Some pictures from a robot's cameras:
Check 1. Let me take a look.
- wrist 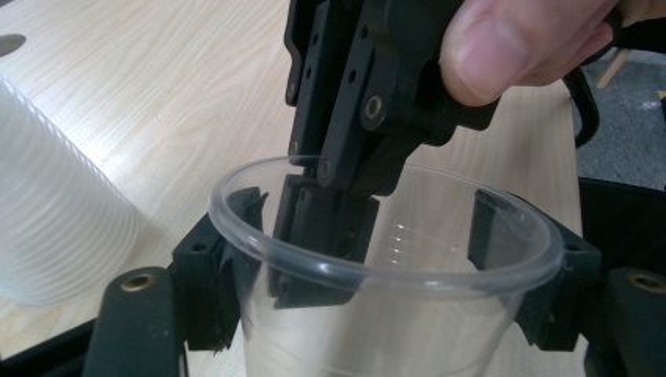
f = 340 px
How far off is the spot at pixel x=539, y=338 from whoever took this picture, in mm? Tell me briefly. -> It's about 76 millimeters away.
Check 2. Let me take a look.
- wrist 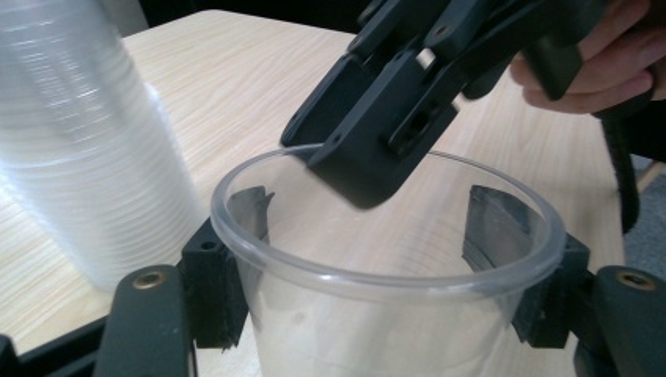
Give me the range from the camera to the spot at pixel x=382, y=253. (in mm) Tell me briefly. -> It's about 156 millimeters away.
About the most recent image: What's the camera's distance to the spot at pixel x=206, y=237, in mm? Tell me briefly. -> 76 millimeters or so.
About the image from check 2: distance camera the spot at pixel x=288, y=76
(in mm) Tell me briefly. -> It's 390 millimeters away.
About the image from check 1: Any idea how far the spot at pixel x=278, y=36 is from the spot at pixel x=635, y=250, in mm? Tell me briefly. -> My estimate is 347 millimeters.
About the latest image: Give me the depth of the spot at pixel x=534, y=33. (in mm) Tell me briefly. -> It's roughly 80 millimeters from the lens.
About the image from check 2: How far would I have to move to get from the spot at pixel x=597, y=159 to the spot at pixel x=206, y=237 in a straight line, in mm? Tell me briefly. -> Close to 322 millimeters.
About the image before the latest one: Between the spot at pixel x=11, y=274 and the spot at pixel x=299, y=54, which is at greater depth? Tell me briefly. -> The spot at pixel x=11, y=274.
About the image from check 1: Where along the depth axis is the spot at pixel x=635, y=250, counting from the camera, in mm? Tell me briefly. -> Close to 267 millimeters.
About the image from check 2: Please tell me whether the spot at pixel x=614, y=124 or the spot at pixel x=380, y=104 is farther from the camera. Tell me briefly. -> The spot at pixel x=614, y=124 is more distant.
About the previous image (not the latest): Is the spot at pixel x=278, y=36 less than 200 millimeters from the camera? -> no
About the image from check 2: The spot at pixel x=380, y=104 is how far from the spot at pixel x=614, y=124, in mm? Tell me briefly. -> Roughly 147 millimeters in a straight line.
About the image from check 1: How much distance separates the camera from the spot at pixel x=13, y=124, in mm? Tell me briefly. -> 127 millimeters from the camera.
